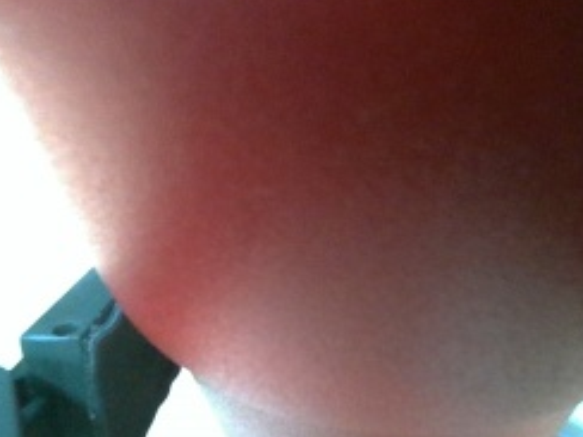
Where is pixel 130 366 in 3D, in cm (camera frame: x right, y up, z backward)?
(-2.3, -2.1, -7.6)

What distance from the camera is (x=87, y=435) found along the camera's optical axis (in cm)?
7.1

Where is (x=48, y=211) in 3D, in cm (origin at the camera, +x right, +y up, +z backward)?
(-10.5, 0.3, -23.6)

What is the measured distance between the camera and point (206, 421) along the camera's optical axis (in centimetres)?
16.8

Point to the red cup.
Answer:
(390,170)

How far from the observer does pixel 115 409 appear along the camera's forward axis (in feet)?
0.237

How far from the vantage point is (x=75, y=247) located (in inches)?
8.70

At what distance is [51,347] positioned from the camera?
6.7 centimetres

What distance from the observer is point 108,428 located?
0.071m

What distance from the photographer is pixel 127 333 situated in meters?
0.075

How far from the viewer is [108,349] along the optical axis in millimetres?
70
